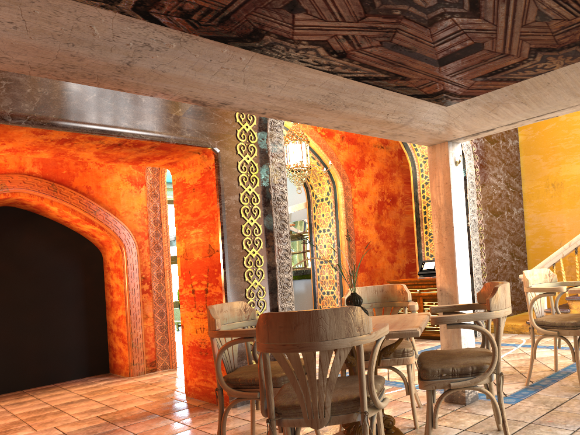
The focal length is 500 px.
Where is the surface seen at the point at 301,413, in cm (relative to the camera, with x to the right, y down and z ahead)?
(7, 105, 267)

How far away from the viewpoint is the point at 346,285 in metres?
10.5

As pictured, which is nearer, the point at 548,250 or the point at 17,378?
the point at 17,378

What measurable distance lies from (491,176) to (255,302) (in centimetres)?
526

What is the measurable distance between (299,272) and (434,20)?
10554 millimetres

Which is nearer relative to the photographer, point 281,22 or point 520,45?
point 281,22

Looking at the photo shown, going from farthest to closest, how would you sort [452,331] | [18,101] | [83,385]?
1. [83,385]
2. [18,101]
3. [452,331]

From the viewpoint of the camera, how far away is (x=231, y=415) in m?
5.06

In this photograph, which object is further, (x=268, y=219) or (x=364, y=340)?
(x=268, y=219)

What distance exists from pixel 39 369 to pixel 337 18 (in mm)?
7493

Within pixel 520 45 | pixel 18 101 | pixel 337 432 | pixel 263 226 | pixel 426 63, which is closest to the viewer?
pixel 520 45

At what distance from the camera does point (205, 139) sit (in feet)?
18.2

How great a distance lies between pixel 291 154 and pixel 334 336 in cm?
653

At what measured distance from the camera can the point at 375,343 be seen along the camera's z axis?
275cm

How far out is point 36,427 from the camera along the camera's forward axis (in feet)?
18.6

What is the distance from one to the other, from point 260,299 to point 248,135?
1810mm

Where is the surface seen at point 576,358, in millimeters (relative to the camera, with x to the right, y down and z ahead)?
(2692, 1334, 4186)

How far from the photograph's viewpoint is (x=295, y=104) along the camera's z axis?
134 inches

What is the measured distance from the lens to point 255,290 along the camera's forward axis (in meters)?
5.63

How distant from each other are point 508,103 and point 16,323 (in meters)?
7.41

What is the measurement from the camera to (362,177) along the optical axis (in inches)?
439

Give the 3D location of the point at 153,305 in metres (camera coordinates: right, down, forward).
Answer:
(-2.02, 1.38, 8.30)

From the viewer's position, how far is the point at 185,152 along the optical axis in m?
5.72
